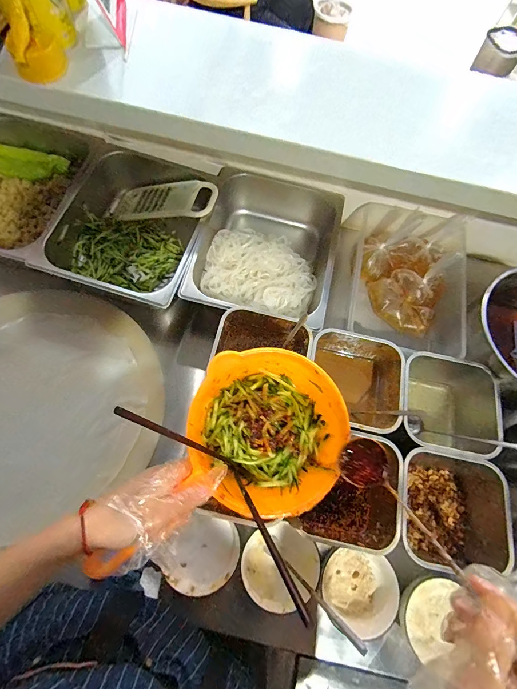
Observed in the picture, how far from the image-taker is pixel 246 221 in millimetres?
776

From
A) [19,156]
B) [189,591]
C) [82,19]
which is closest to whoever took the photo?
[189,591]

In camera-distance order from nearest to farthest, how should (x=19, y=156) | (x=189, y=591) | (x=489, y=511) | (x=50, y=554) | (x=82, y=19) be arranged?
(x=50, y=554), (x=189, y=591), (x=489, y=511), (x=82, y=19), (x=19, y=156)

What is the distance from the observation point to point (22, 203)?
28.06 inches

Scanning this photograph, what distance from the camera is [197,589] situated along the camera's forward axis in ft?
1.545

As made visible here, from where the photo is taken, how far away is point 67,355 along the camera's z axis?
24.16 inches

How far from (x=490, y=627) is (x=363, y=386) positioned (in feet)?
1.384

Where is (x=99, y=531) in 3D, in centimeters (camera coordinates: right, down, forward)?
(-14.7, 17.2, 30.6)

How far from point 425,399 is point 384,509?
24.4 centimetres

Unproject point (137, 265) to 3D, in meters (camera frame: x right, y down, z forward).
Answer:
(-0.255, -0.167, 0.700)

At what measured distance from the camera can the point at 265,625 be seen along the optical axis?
540 mm

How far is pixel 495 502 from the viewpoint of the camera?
1.665 ft

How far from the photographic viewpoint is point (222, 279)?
657 millimetres

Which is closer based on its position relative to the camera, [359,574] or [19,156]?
[359,574]

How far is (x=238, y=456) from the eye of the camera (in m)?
0.410

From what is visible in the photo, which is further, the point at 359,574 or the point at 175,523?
the point at 359,574

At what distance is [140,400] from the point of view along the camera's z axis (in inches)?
23.41

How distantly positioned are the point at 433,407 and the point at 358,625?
1.263 ft

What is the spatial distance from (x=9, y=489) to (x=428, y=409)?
2.475ft

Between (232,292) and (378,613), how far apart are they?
579 mm

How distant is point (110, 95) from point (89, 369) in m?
0.526

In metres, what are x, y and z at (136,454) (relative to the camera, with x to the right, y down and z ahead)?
(-0.206, 0.187, 0.565)
